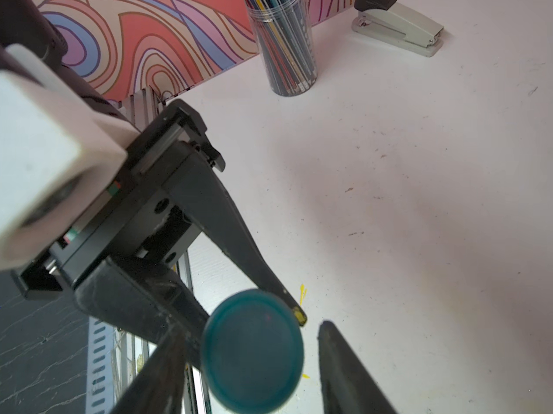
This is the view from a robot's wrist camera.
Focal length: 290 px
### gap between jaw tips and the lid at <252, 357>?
0.005 m

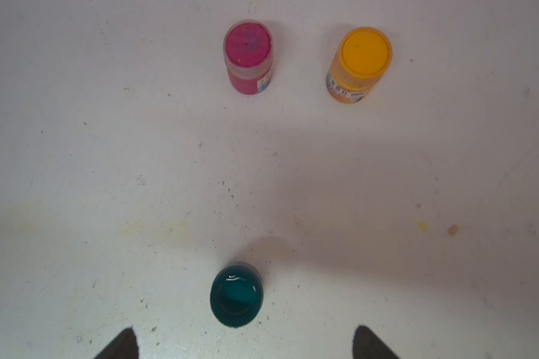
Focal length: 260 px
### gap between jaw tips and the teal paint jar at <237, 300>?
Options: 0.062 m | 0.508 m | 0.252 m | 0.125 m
0.062 m

